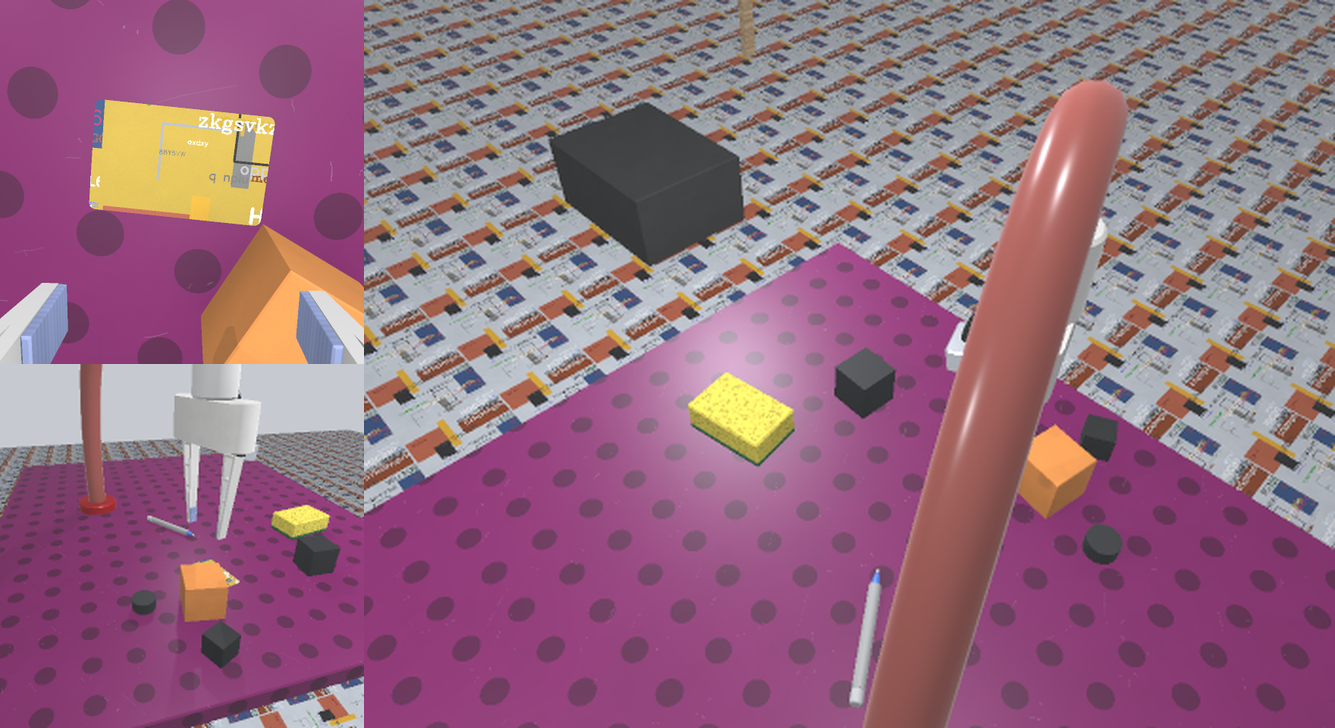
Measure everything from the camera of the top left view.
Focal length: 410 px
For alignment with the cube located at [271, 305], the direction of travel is right.
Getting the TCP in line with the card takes 0.2 centimetres to the left and 2.6 centimetres up.
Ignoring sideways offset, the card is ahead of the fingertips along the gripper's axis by 9.7 centimetres.
